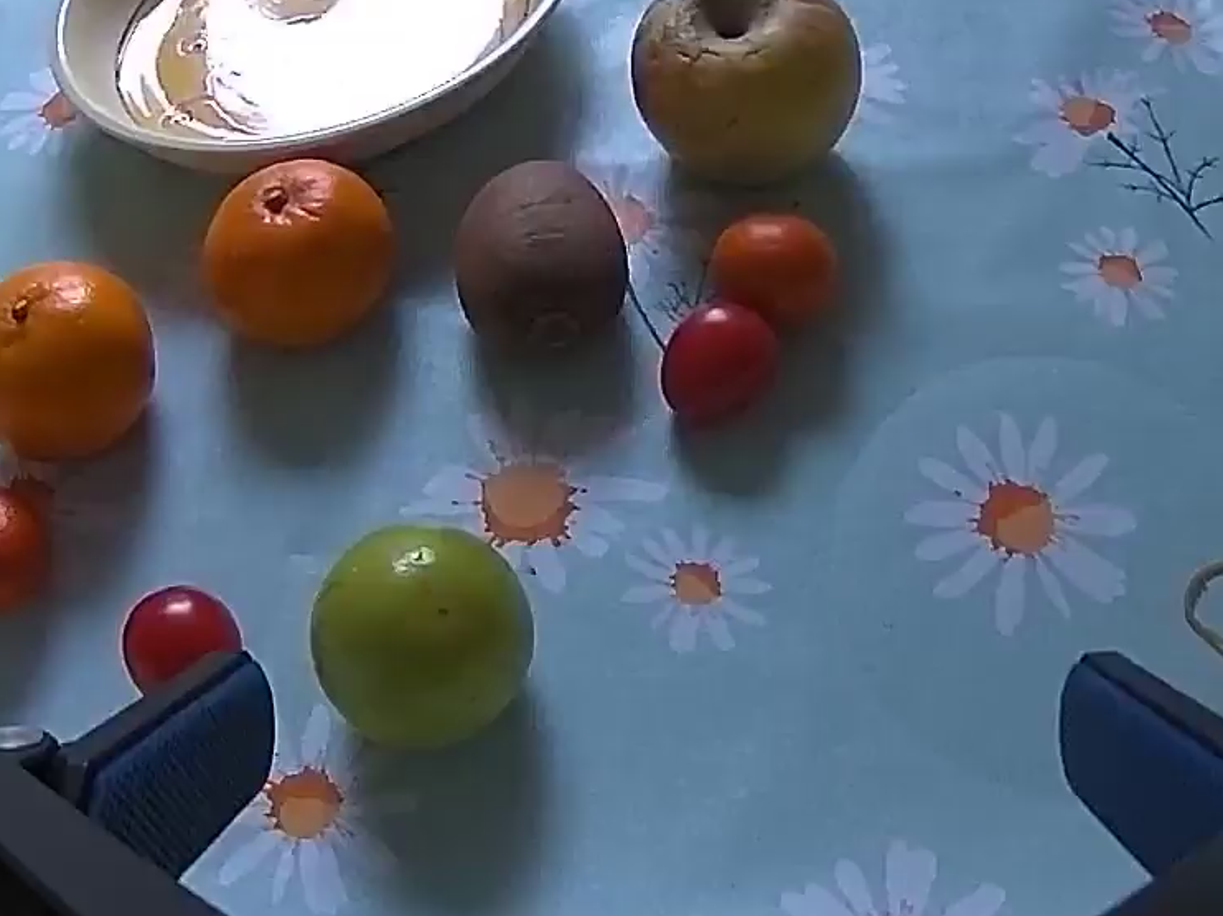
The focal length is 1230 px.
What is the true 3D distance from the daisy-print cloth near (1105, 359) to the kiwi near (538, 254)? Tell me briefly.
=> Roughly 17.3 centimeters in a straight line.
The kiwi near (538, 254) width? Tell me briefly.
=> About 5.0 centimeters across.
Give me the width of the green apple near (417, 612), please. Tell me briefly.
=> Just about 5.1 centimeters.
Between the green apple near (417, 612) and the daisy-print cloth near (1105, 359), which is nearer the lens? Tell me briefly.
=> The green apple is closest.
